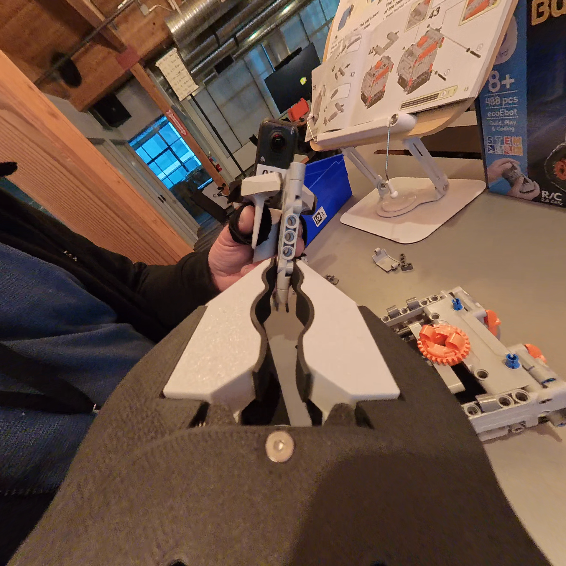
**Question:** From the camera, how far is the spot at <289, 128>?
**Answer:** Around 265 mm.

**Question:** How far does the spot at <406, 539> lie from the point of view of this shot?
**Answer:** I'd say 38 mm.

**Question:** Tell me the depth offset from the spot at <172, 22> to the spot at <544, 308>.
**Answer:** My estimate is -3154 mm.

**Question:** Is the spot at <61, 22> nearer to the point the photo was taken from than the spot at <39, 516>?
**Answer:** no

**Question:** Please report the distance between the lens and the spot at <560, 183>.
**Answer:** The camera is 272 mm from the spot at <560, 183>.

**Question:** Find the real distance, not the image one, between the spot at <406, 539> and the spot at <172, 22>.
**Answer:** I get 5272 mm.

